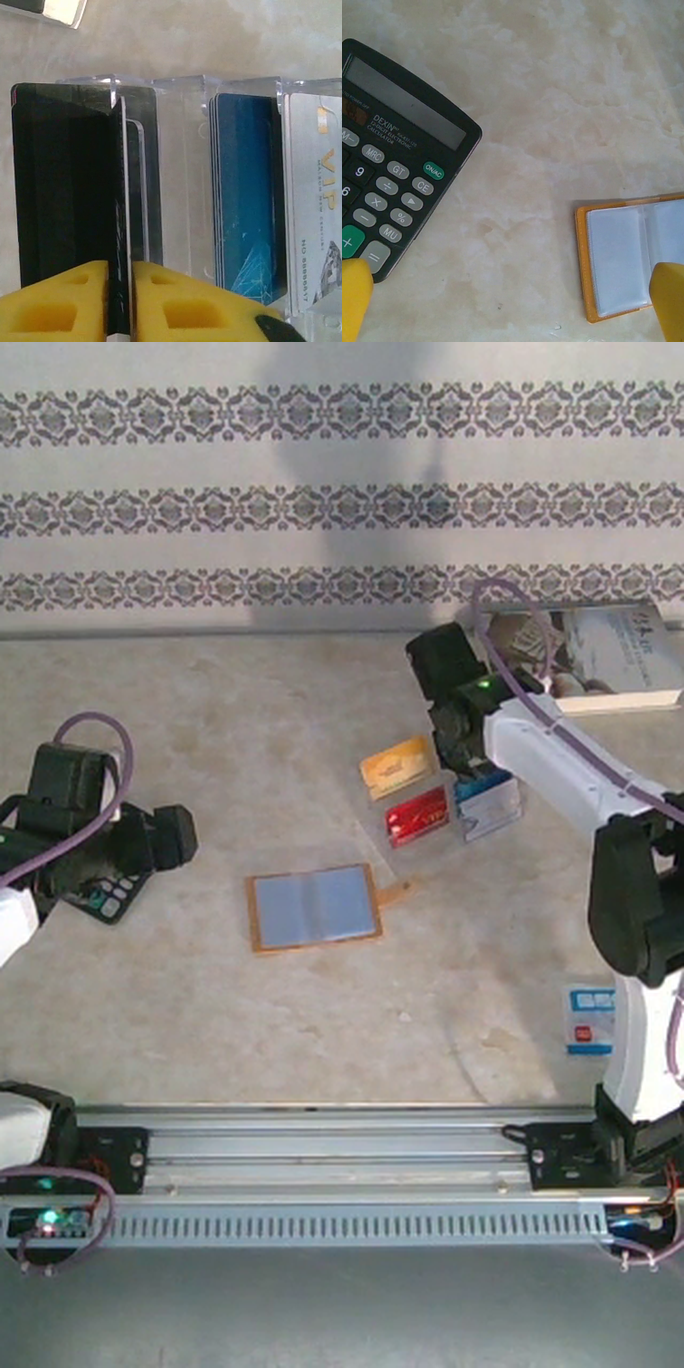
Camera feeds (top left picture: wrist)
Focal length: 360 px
TCP to the black card at (64, 187), side/vertical/depth components, in cm?
Answer: left by 1.8 centimetres; up by 0.8 centimetres; forward by 3.2 centimetres
How far does the camera sit from the white VIP card at (320, 195), in cm?
Answer: 14.8 centimetres
Which way must you shift to be aligned with the white VIP card at (320, 195): left or right?
Answer: right
